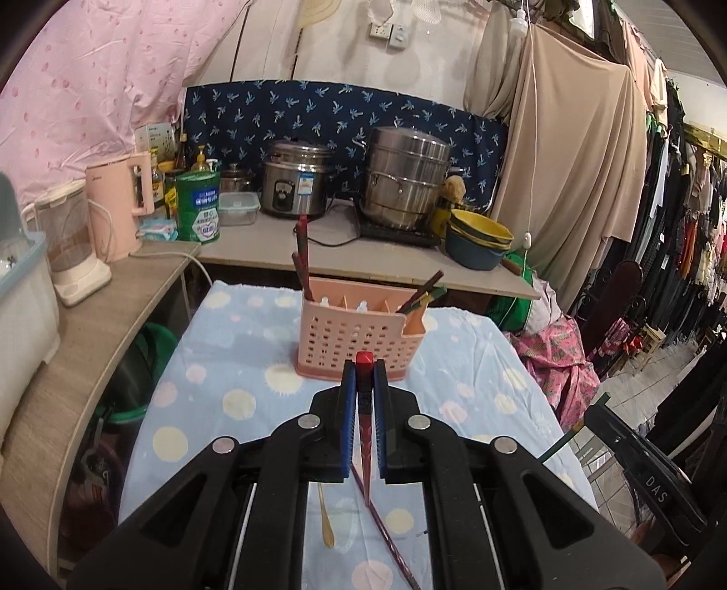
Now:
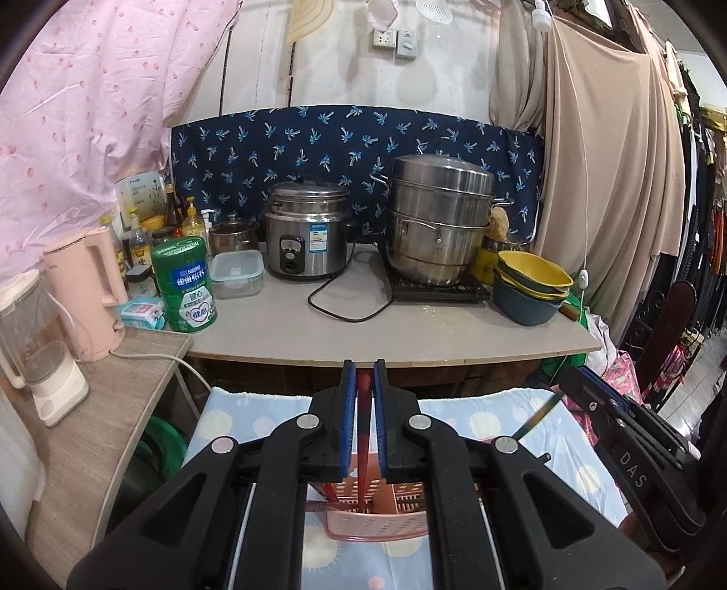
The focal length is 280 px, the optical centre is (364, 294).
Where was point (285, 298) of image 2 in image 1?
[274, 228]
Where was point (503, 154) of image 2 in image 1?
[469, 135]
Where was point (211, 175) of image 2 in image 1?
[217, 131]
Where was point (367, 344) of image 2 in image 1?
[337, 260]
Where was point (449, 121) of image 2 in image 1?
[425, 104]
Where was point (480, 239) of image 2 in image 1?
[437, 196]
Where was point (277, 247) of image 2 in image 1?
[272, 189]
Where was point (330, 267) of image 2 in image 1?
[312, 209]
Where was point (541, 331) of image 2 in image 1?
[484, 275]
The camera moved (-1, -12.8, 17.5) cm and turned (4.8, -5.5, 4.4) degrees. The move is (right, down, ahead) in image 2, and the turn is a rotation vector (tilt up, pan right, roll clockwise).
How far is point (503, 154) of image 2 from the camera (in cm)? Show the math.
In image 1: (469, 135)
Lens distortion: too large to triangulate
Depth ≈ 85.8 cm
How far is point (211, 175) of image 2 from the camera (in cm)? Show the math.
In image 1: (217, 131)
Lens distortion: too large to triangulate
Depth ≈ 86.8 cm
